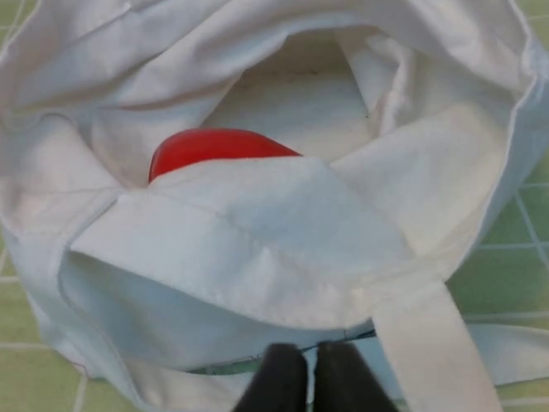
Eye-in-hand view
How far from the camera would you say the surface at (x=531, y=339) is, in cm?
The depth is 28.2 centimeters.
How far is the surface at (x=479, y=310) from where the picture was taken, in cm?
29.7 centimeters.
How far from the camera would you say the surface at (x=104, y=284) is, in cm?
Estimated at 25.2 centimeters.
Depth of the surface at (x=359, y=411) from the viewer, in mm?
Roughly 91 millimeters from the viewpoint.
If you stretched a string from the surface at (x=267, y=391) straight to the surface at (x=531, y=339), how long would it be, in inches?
About 8.3 inches.
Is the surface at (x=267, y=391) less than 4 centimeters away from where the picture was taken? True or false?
False.
